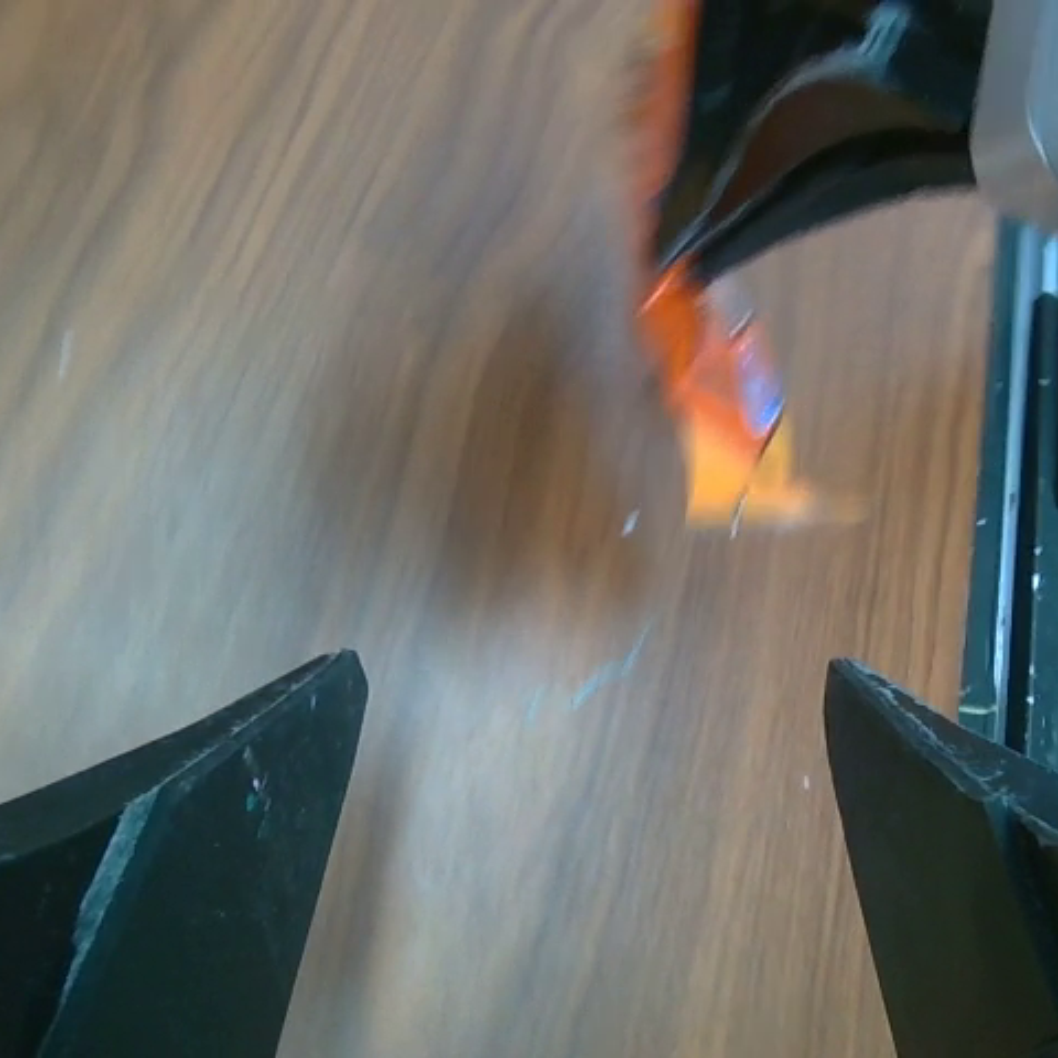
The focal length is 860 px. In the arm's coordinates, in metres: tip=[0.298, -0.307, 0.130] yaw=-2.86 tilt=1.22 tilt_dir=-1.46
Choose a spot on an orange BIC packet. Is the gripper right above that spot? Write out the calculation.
Orange BIC packet: pixel (704, 342)
Where the gripper would land: (431, 743)
Error right in the picture ≈ 0.044 m
Error up in the picture ≈ 0.097 m
Picture right, in the arm's axes = (cos(yaw), sin(yaw)) = (cos(-2.86), sin(-2.86)) = (-0.961, -0.278)
Picture up, in the arm's axes = (-sin(yaw), cos(yaw)) = (0.278, -0.961)
Move = error right × picture right + error up × picture up = 0.044 × (-0.961, -0.278) + 0.097 × (0.278, -0.961) = (-0.015, -0.105) m
Goal = tip + move = (0.298, -0.307) + (-0.015, -0.105) = (0.283, -0.412) m
Length of the move = √((-0.015)² + (-0.105)²) = 0.106 m
Lined up (within 0.02 m)? 0.106 ≥ 0.02, so no
